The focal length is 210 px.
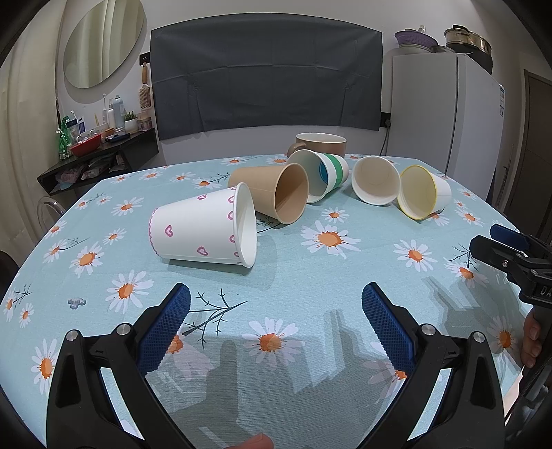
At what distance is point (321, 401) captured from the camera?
9.3cm

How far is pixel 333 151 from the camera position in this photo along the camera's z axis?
351mm

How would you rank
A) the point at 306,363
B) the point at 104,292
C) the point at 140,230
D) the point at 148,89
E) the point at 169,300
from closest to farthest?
the point at 169,300 < the point at 306,363 < the point at 104,292 < the point at 140,230 < the point at 148,89

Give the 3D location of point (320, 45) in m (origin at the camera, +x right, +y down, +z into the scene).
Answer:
(0.215, -0.853, 0.724)

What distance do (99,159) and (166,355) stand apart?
0.947m

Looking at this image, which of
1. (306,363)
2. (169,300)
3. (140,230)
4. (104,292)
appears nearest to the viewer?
(169,300)

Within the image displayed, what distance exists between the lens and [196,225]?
0.520 ft

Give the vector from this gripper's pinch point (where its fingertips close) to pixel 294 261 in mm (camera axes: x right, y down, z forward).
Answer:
(18, 0, 69)

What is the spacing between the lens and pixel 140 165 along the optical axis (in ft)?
2.413

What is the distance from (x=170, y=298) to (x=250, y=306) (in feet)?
0.265

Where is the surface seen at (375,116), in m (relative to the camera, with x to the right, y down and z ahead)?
(0.541, -0.588, 0.953)

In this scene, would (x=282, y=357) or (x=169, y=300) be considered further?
(x=282, y=357)

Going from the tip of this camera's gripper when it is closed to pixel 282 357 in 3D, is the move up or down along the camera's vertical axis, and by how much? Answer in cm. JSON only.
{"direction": "down", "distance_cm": 5.3}

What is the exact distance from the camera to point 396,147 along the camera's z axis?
0.968 m

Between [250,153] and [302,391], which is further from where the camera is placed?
[250,153]

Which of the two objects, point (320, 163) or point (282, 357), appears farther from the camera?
point (320, 163)

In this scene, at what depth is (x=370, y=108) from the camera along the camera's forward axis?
0.928 m

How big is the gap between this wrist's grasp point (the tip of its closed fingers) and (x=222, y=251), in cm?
5.1

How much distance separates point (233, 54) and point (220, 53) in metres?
0.060

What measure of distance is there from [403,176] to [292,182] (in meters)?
0.169

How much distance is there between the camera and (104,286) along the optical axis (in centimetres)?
15.9

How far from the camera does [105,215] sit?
27.7 cm

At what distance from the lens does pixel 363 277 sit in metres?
0.179

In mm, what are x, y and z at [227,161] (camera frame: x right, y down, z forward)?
(-110, -148, 471)

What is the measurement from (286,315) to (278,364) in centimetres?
4.1

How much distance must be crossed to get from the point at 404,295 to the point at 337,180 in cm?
18.7

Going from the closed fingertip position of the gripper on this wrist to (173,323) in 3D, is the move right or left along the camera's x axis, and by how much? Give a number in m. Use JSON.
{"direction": "left", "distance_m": 0.047}
